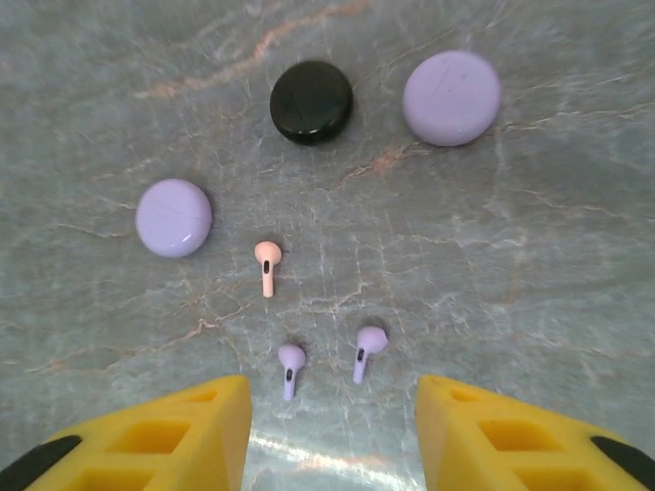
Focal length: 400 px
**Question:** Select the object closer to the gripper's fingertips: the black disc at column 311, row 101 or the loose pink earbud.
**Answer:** the loose pink earbud

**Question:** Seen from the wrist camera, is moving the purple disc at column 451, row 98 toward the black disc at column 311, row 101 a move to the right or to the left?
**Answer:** left

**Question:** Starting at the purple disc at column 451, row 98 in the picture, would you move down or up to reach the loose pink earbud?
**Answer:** down

